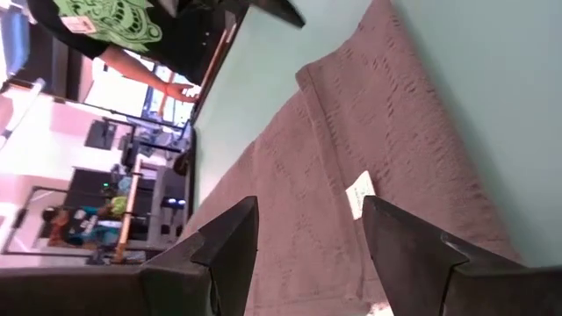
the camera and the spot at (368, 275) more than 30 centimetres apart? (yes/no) no
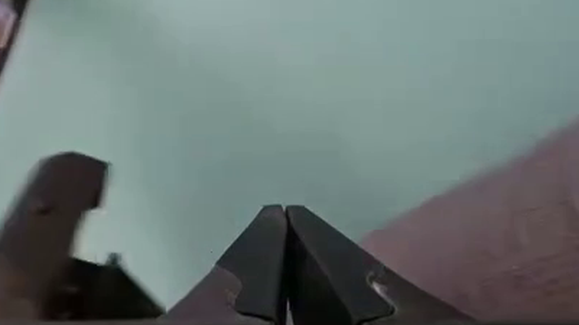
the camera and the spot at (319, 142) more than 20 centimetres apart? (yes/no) yes
